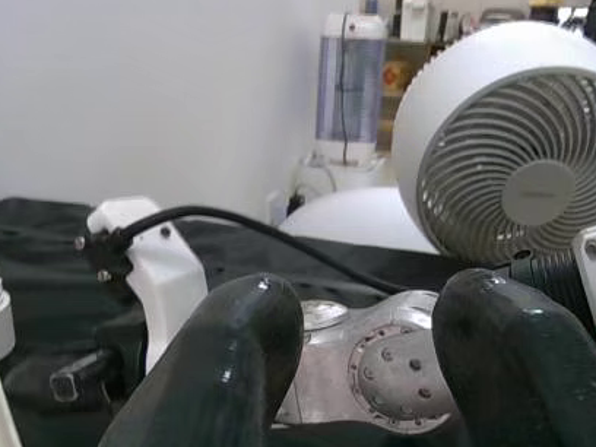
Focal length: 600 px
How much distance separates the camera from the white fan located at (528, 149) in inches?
21.4
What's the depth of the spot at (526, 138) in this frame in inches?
21.2
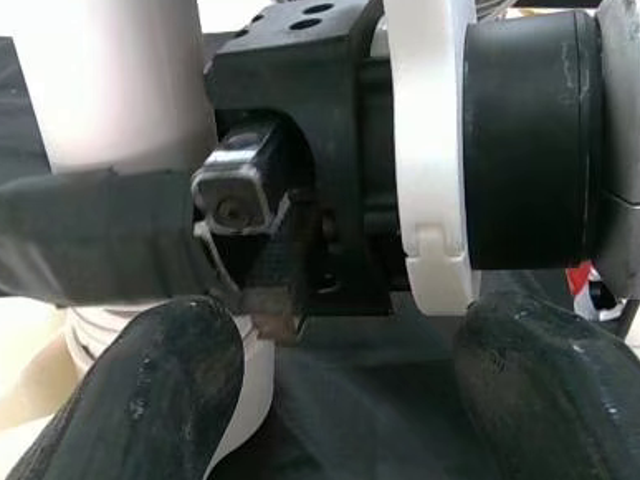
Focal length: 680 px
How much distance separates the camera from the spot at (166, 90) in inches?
5.1
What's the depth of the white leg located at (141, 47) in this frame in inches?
5.0
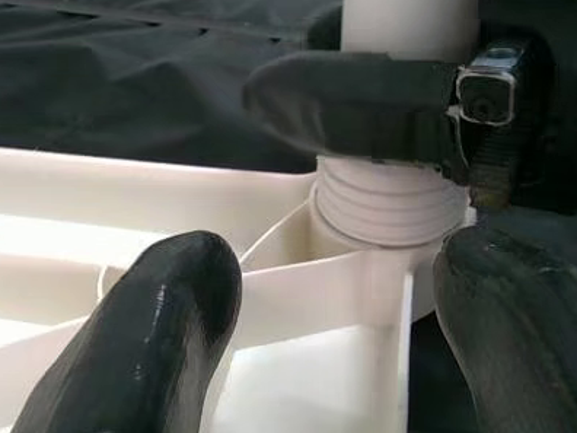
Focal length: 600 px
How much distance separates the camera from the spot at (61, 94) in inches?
12.7
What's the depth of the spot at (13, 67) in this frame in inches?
13.7
